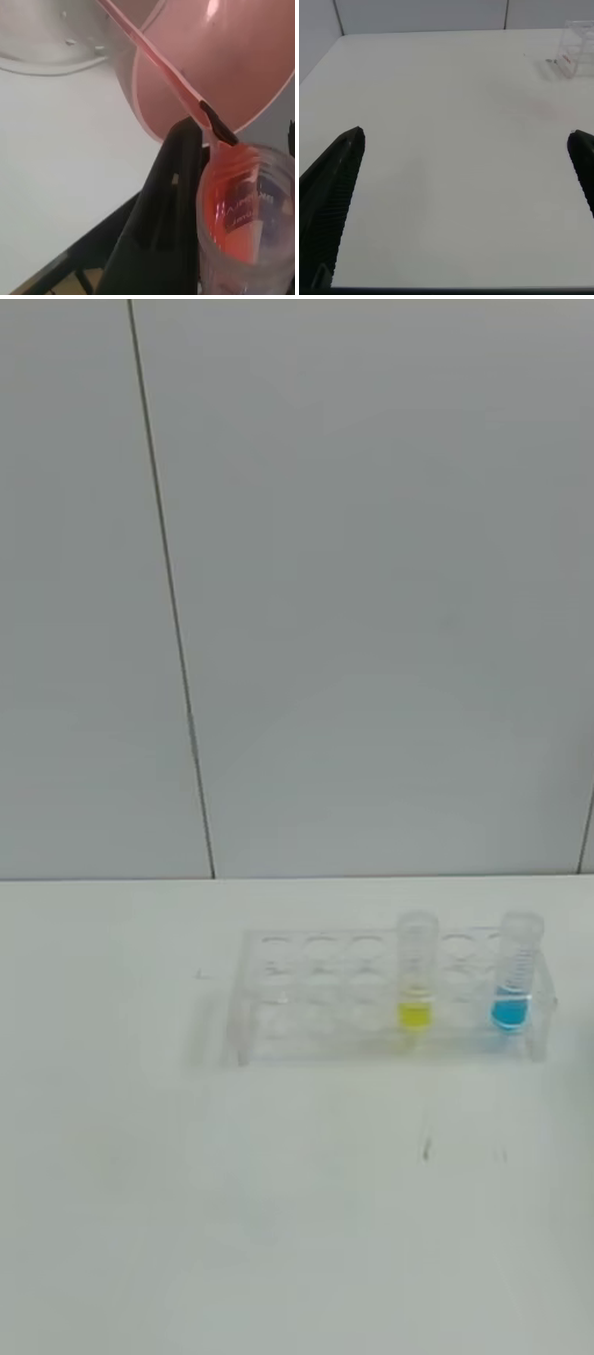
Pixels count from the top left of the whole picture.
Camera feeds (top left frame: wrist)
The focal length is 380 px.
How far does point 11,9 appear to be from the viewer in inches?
8.59

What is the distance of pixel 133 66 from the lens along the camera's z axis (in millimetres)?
188

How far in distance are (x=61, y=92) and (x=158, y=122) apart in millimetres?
73

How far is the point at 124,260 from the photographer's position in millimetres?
76

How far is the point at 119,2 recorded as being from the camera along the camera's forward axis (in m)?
0.225

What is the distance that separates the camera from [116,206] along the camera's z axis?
0.392m

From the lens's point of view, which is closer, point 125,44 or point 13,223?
point 125,44

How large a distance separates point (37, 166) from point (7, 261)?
0.108 meters

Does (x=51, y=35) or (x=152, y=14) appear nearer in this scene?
(x=152, y=14)

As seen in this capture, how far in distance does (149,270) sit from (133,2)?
6.34 inches

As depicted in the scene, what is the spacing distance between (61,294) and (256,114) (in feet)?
2.373

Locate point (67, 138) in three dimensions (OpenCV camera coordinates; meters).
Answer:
(-0.058, -0.007, 0.300)

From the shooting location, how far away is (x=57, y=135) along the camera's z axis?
0.292 m

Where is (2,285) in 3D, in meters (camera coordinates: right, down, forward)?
(-0.129, 0.126, 0.369)

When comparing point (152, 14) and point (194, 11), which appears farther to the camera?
point (194, 11)

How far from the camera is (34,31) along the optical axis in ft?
0.765

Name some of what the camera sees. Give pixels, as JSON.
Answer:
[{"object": "thin red stream", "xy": [161, 61]}, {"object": "red test tube", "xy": [244, 222]}]

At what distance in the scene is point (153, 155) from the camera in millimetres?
374
